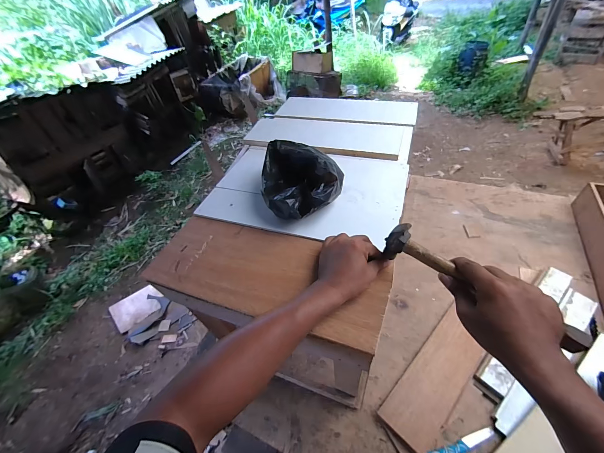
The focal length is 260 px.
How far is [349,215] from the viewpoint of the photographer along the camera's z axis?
0.546m

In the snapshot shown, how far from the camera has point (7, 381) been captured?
5.034 ft

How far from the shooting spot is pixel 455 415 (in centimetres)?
65.1

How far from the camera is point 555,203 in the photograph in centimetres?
106.6

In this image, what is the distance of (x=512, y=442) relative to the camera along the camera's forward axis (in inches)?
23.18

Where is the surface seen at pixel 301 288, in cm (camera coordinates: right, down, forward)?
(-0.1, 10.8, 45.2)

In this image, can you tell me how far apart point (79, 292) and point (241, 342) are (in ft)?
7.317

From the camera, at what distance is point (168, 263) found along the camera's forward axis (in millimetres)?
521

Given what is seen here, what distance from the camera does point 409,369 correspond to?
0.720m

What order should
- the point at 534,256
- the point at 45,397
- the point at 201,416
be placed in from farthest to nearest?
the point at 45,397
the point at 534,256
the point at 201,416

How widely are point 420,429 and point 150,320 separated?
1.747m

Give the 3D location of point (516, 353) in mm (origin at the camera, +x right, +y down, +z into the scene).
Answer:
(238, 141, 286)

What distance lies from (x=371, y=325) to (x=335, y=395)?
428 mm

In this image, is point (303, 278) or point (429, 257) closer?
point (429, 257)

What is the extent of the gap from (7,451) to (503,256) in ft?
8.069

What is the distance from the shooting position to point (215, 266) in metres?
0.501

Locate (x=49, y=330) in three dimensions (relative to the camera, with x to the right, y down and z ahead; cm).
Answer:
(-172.5, 71.0, 176.4)

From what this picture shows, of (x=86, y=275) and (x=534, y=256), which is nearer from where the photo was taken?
(x=534, y=256)

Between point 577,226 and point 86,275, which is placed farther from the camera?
point 86,275

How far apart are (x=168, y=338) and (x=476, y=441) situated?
5.548 feet

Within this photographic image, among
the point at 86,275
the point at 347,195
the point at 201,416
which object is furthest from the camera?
the point at 86,275

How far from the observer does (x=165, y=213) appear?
2534mm

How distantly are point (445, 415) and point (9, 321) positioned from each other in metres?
2.771
